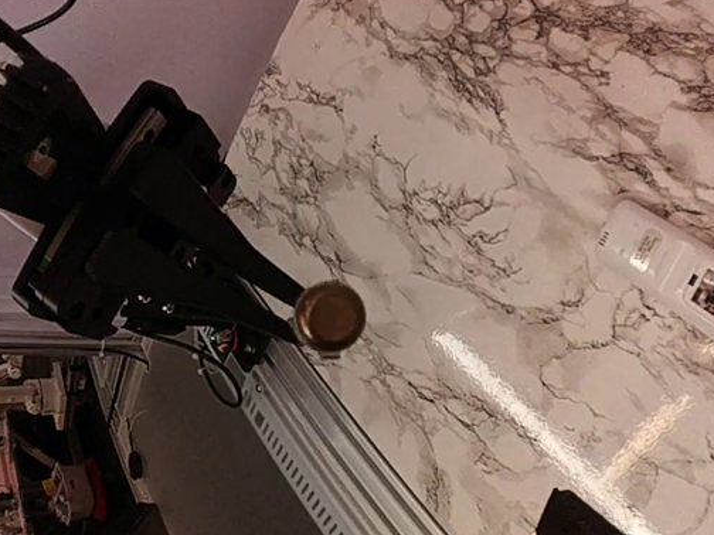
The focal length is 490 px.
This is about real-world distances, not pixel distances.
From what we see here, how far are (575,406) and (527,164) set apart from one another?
7.01 inches

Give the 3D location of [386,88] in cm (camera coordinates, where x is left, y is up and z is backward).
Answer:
(-2.9, 17.4, -45.3)

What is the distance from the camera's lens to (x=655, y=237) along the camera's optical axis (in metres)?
0.258

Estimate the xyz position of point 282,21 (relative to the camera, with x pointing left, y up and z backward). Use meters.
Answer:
(0.105, 0.353, -0.637)

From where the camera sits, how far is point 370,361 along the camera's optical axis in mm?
437

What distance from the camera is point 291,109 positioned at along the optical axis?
0.558 m

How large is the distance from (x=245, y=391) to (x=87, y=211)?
0.443 meters

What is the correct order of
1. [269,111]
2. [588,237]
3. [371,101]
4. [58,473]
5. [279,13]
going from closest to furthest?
[588,237], [371,101], [269,111], [279,13], [58,473]

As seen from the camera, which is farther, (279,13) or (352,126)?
(279,13)

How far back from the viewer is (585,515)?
7.8cm

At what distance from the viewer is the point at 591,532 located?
7.3cm

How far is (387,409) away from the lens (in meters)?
0.417

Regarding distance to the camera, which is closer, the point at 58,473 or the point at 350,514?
the point at 350,514

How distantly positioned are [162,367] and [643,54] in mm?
762

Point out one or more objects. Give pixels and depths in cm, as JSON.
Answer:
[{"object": "remote control", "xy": [697, 285], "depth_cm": 23.9}]

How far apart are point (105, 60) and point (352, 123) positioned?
0.343 meters

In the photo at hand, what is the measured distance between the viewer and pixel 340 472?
0.450m

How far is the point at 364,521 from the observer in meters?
0.418
